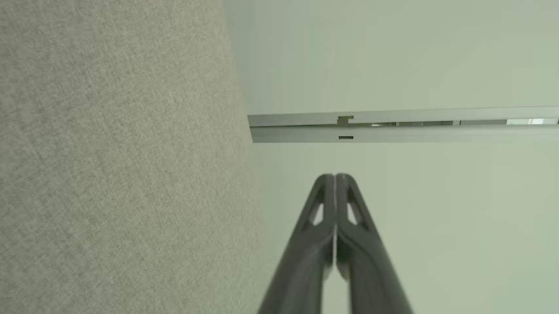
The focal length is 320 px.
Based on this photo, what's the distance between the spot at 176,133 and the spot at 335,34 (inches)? 18.8in
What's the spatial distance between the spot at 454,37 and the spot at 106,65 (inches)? 24.6in
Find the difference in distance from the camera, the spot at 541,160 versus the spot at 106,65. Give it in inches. 18.7in
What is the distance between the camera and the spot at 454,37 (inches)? 23.3in
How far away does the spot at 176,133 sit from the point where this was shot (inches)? 10.6in
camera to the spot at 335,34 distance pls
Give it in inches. 25.1in
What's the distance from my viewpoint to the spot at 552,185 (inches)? 27.7in
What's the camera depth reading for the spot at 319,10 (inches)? 24.4in
